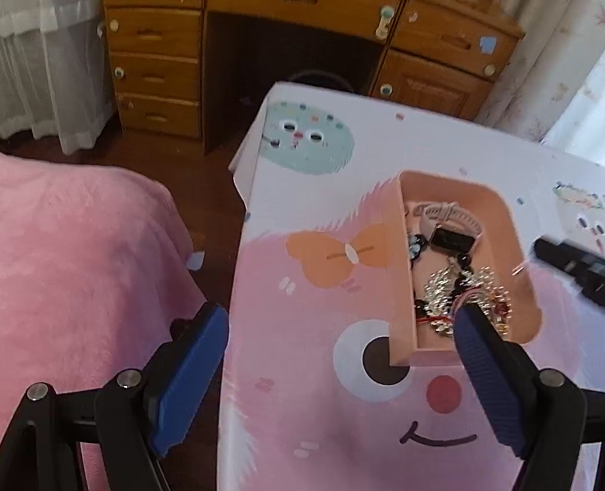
the pink tray at <497, 231> to the spot at pixel <249, 74> straight line:
121.9 cm
sensor-to-pink tray at <497, 231> distance:
32.6 cm
nearest pick (the spot at pixel <575, 327>, the spot at pixel <530, 66>):
the spot at pixel <575, 327>
the wooden desk at <293, 0> farther than the spot at pixel <418, 230> by:
37.7 cm
